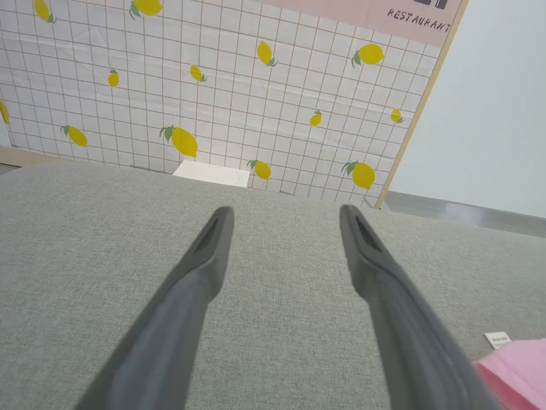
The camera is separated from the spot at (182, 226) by 12.3 inches.
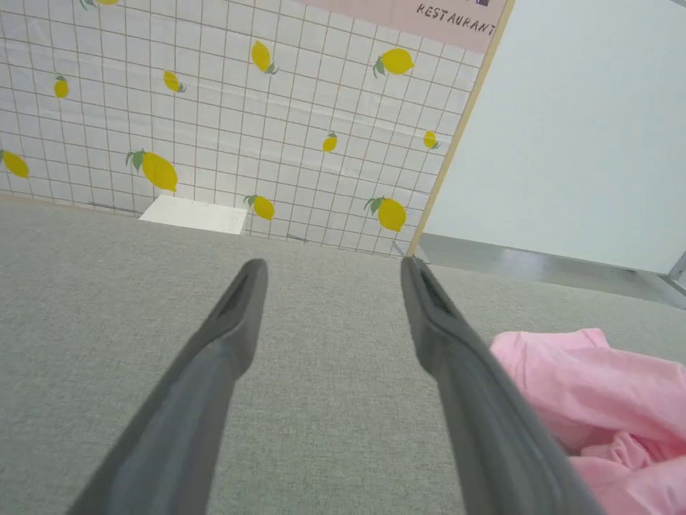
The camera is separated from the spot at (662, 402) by 8.5 inches.
